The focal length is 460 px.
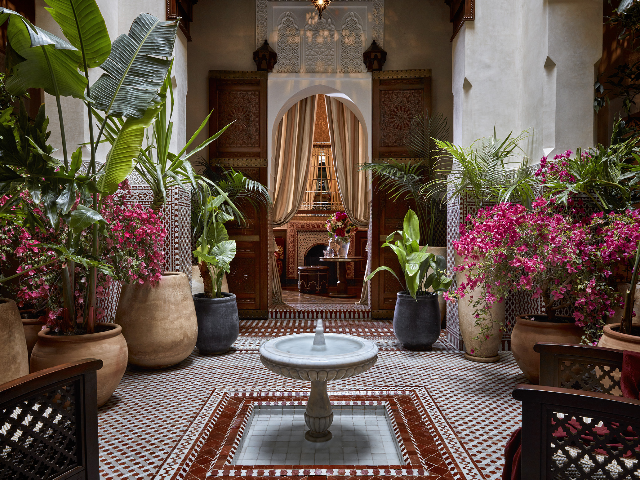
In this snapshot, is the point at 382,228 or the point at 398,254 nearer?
the point at 398,254

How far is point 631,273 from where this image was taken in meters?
4.09

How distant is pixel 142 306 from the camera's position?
12.1 feet

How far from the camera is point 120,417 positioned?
2.91 metres

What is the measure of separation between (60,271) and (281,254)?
6.65 meters

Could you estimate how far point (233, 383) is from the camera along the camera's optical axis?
357 cm

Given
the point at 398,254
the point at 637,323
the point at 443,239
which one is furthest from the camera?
the point at 443,239

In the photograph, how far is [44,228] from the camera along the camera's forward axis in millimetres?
2397

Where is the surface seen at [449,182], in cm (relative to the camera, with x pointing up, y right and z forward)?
(55, 124, 439)

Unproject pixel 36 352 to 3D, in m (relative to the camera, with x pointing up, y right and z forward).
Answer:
(-0.71, -1.80, 2.86)

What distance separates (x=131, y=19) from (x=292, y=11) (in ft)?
7.65

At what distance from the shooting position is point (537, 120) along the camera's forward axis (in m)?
4.33

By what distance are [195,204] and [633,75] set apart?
5276 mm

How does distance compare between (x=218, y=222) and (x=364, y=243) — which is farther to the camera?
(x=364, y=243)

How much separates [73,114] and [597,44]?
15.9 feet

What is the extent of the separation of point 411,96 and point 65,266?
4.86m

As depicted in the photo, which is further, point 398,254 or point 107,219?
point 398,254

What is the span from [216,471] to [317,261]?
773cm

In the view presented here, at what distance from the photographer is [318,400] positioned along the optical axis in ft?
8.77

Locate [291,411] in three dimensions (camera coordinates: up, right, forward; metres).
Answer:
(-1.17, -0.20, 3.09)

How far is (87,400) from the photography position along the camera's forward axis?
5.55 ft

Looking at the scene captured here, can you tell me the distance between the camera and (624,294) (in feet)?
11.1

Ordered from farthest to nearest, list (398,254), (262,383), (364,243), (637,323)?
(364,243) > (398,254) > (262,383) > (637,323)
